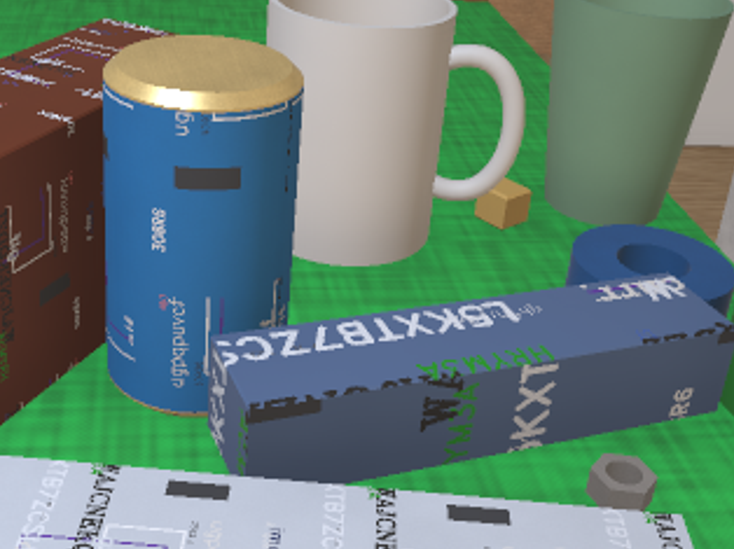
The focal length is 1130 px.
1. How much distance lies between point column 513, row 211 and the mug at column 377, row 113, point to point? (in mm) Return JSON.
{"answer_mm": 110}
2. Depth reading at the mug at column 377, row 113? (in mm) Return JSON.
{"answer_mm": 474}
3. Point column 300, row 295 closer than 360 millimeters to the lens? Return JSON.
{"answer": false}
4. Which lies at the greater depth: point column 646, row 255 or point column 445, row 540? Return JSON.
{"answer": "point column 646, row 255"}
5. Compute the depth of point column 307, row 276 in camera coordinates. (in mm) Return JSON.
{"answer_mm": 496}
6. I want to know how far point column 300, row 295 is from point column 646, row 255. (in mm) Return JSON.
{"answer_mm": 159}
